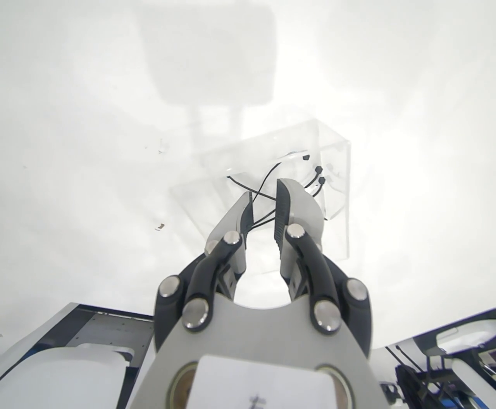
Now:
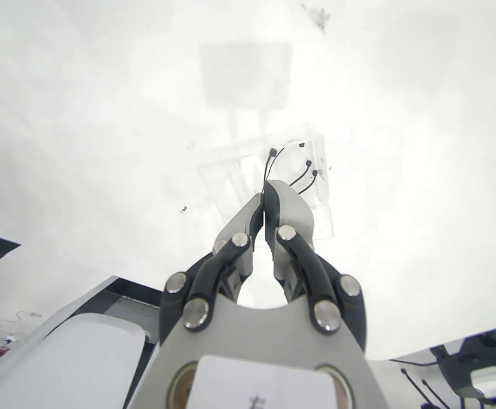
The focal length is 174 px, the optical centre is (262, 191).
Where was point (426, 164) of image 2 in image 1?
[446, 167]
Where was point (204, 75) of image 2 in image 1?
[174, 50]
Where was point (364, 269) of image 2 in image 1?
[365, 275]
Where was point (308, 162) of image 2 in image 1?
[318, 168]
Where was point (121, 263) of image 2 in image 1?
[85, 290]
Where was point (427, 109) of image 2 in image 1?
[457, 104]
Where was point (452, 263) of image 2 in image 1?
[451, 263]
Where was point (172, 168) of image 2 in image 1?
[138, 179]
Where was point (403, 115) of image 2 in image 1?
[431, 111]
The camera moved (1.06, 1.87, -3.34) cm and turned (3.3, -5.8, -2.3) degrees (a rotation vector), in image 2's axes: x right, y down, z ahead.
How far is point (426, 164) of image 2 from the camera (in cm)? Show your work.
In image 1: (446, 167)
Lens distortion: small
Corrected for the turn = (446, 167) rotated by (-3.3, 5.8, 2.3) degrees = (487, 183)
Shift in x = 487 - 426 = 61 px
Pixels from centre = 487 - 262 = 225 px
Depth = (focal length × move right - pixels from centre × move ahead) / shift = (174 × 1.06 - 225 × (-3.34)) / 61 = (184.44 - (-751.5)) / 61 = 935.94 / 61 = 15.3 cm
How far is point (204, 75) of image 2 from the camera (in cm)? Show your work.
In image 1: (174, 50)
Lens distortion: small
Corrected for the turn = (174, 50) rotated by (-3.3, 5.8, 2.3) degrees = (203, 68)
Shift in y = 68 - 75 = -7 px, too small to triangulate
Depth ≈ 13.2 cm
